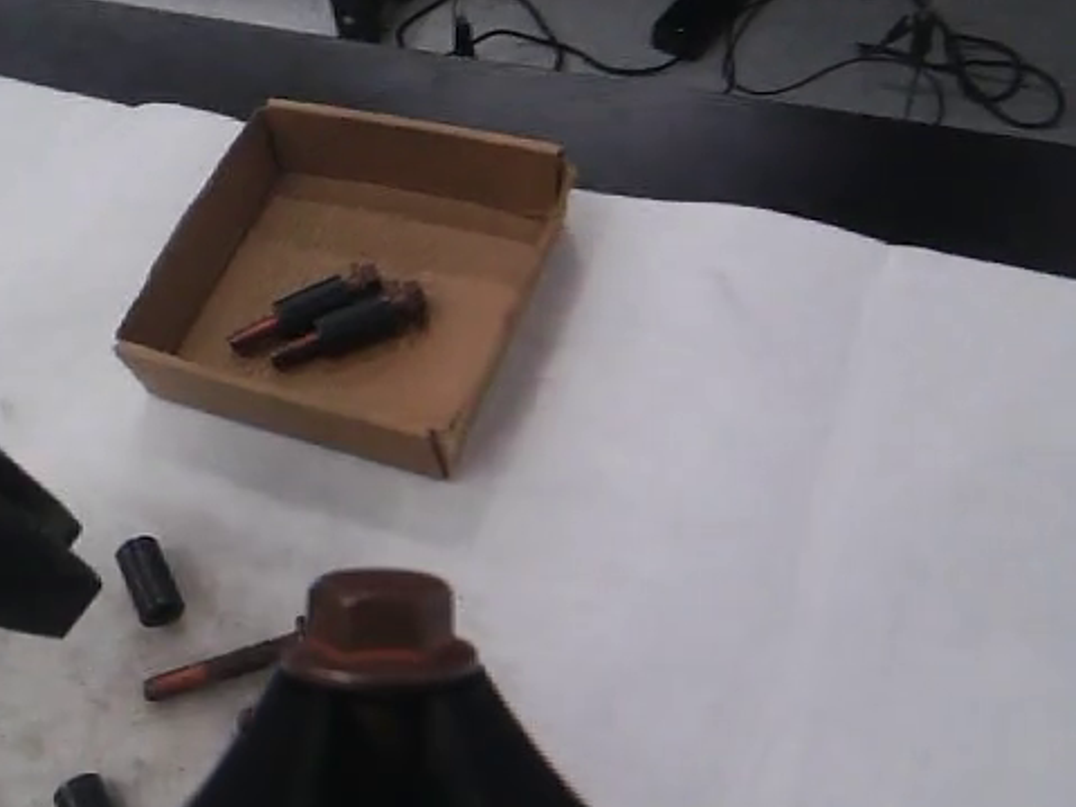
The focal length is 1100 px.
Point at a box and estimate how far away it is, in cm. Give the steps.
Position in the image: (495, 171)
Edges: (181, 221), (520, 319)
Size in the image = sqrt((520 - 181)^2 + (319 - 221)^2) = 353 px
Physical size: about 16.3 cm
Depth = focal length * physical size / size in the image = 1100 * 16.3 / 353 = 50.8 cm
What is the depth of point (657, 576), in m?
0.421
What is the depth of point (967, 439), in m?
0.427
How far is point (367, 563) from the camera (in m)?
0.447
